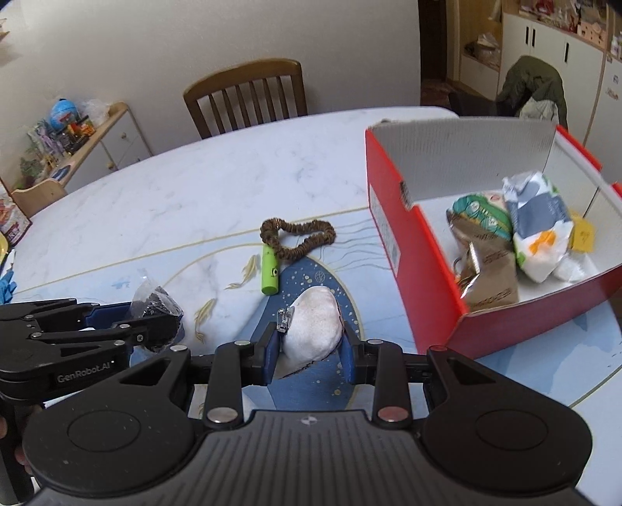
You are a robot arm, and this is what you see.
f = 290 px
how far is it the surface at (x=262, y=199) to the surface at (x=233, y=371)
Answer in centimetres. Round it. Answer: The surface at (x=233, y=371) lies at a distance from the surface at (x=262, y=199) of about 33 centimetres.
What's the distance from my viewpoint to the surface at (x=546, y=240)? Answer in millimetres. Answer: The camera is separated from the surface at (x=546, y=240) by 196 millimetres.
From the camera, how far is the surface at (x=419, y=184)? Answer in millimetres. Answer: The estimated depth of the surface at (x=419, y=184) from the camera is 317 millimetres.
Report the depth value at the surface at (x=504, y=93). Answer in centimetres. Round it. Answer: From the lens, the surface at (x=504, y=93) is about 109 centimetres away.
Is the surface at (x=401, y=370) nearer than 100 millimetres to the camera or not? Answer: Yes.
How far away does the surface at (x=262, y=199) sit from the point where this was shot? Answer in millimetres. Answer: The estimated depth of the surface at (x=262, y=199) from the camera is 387 millimetres.
